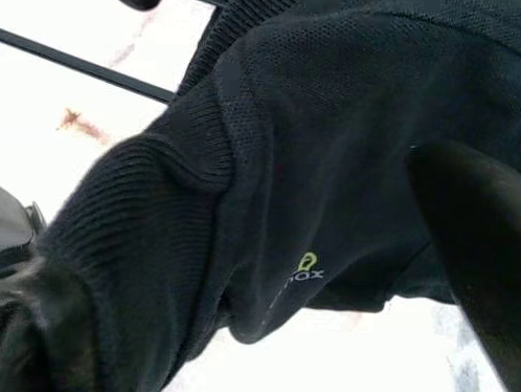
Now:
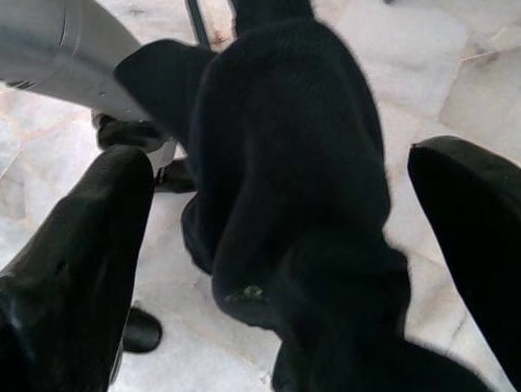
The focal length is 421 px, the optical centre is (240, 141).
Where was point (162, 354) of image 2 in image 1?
out of view
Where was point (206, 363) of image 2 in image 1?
out of view
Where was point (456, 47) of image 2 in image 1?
hidden
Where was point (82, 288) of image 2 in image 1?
on the gripper
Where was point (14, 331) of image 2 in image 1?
on the gripper
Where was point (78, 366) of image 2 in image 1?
on the gripper
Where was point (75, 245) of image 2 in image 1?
on the gripper
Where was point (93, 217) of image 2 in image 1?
on the gripper
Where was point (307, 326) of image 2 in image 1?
on the gripper
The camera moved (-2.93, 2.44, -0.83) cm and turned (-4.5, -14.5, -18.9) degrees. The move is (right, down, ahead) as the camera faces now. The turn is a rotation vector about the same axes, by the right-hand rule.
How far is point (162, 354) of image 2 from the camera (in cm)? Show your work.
In image 1: out of view, so can't triangulate
Depth ≈ 73.6 cm
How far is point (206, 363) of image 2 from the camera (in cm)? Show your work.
In image 1: out of view, so can't triangulate
Depth ≈ 73.0 cm
